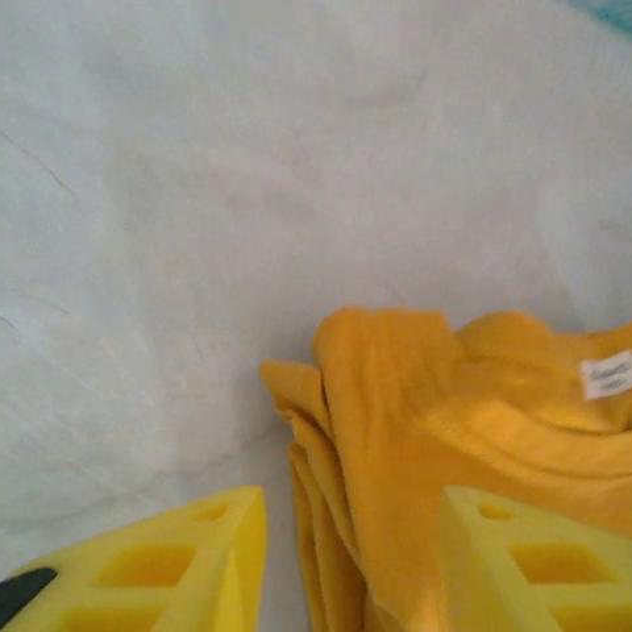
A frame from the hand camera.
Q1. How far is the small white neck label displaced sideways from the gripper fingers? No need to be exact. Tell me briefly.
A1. That's 5 in to the right.

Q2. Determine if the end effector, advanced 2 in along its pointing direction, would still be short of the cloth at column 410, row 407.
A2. yes

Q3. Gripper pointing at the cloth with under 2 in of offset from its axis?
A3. yes

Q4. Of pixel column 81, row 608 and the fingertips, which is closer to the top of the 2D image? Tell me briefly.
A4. The fingertips are nearer the top of the 2D image than pixel column 81, row 608.

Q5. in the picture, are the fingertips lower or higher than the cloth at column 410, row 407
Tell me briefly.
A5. In the picture, the fingertips appear lower than the cloth at column 410, row 407.

